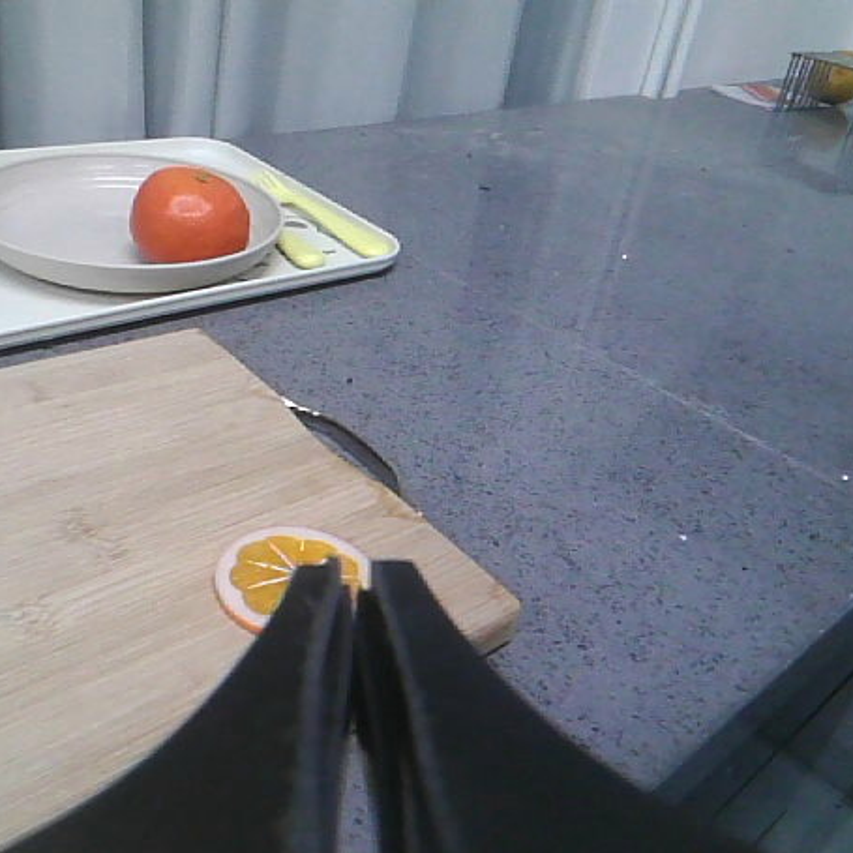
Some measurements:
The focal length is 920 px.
Question: Compared with the left side of the image, does the right side show more or less of the orange at (192, 216)?
Answer: Less

Question: Would tapping the plate at (49, 216) from the left move it closer to the middle of the image?
Answer: Yes

